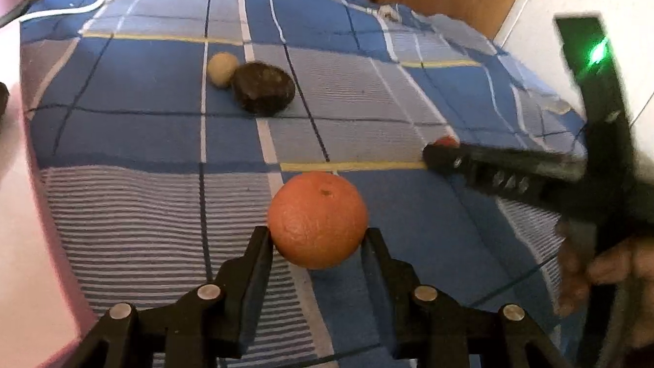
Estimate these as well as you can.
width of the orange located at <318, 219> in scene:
3.8 cm
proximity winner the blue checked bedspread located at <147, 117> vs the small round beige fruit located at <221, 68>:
the blue checked bedspread
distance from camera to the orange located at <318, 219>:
10.3 cm
